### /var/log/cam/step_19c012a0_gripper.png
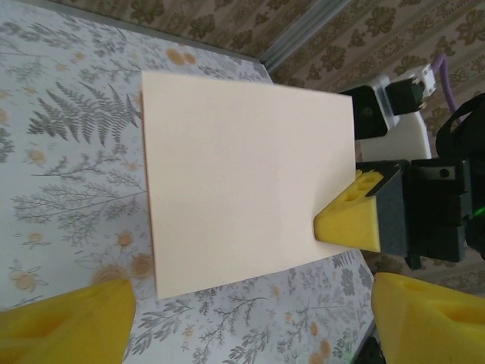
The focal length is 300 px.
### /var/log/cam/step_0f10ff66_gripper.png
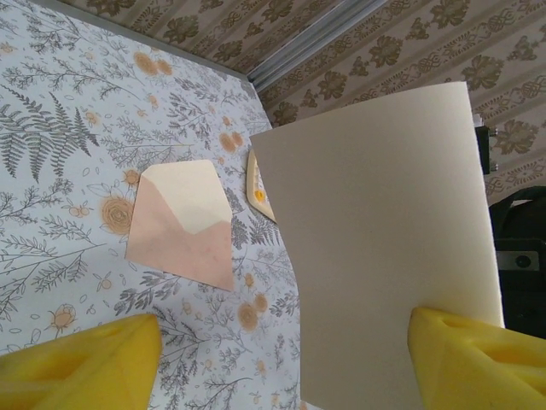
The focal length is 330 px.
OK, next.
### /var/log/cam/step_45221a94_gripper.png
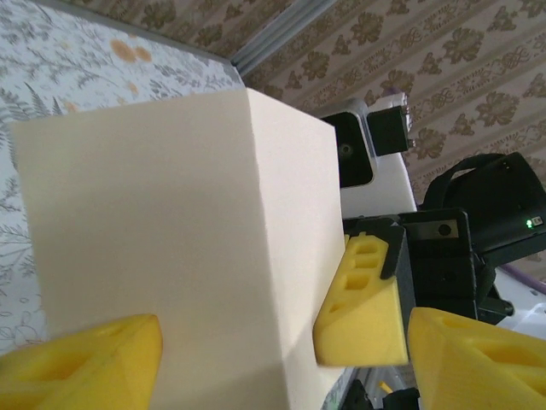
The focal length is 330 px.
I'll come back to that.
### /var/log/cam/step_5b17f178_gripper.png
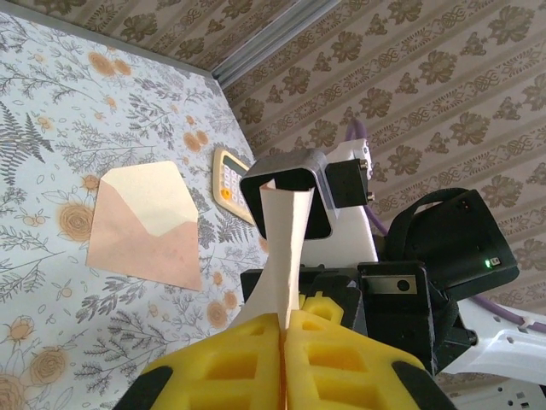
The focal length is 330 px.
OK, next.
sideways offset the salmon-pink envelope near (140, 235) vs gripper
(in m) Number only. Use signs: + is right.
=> -0.175
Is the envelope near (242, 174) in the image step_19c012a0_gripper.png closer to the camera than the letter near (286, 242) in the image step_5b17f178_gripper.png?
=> no
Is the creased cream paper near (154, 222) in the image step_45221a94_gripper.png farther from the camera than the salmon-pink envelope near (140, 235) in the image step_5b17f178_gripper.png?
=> no
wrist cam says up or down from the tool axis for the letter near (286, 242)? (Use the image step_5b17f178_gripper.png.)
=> up
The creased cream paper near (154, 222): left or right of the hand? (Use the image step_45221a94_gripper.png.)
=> left
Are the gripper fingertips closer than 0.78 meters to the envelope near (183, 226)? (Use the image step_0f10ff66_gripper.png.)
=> yes
